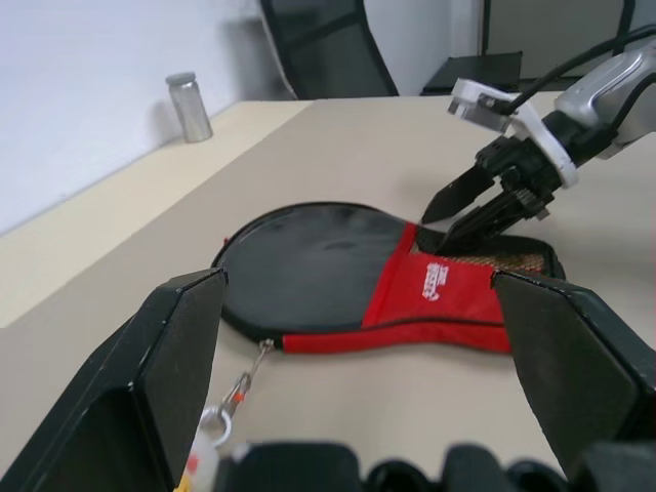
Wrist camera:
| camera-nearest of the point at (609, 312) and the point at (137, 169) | The point at (609, 312). |
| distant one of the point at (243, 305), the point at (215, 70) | The point at (215, 70). |
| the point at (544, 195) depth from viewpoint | 30.0 centimetres. |
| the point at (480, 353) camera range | 25.7 centimetres. |
